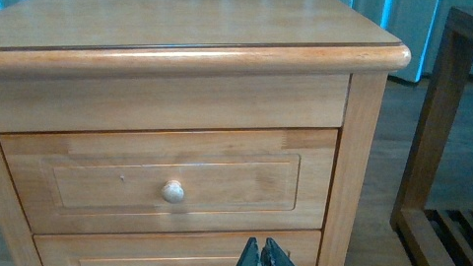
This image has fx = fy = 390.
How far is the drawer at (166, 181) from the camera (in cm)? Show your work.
True size: about 36.5 cm
Edge pixels: (15, 184), (329, 179)
Size in the image = sqrt((329 - 15)^2 + (184 - 179)^2) = 314 px
Depth = focal length * true size / size in the image = 390 * 36.5 / 314 = 45.3 cm
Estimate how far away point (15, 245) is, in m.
0.50
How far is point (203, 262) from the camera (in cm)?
52.8
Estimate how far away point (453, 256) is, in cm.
75.1
